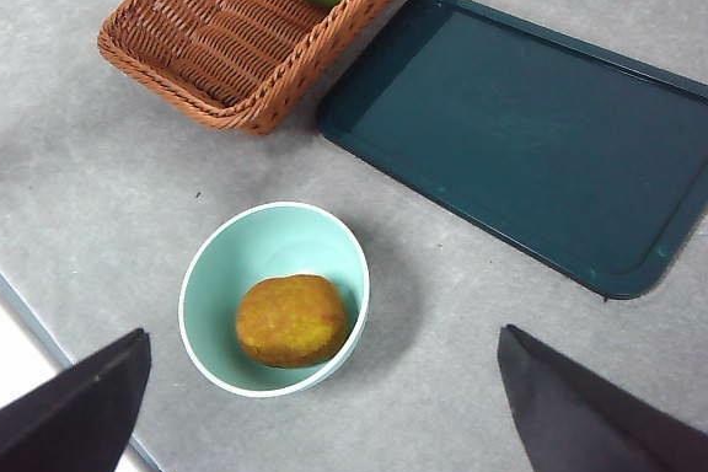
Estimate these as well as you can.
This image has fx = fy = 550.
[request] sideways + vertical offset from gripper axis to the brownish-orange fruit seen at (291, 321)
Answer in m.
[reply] 0.020 meters left, 0.108 meters down.
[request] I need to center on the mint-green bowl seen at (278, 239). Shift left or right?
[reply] Left.
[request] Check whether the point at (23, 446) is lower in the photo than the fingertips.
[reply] Yes.
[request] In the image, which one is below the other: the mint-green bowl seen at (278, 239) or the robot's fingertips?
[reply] The robot's fingertips.
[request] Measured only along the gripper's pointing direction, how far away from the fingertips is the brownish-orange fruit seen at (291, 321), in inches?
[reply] 7.1 inches.
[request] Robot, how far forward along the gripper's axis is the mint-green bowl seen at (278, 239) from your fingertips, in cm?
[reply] 24.3 centimeters.
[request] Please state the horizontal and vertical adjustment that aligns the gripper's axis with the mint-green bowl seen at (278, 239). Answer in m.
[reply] 0.032 meters left, 0.082 meters down.
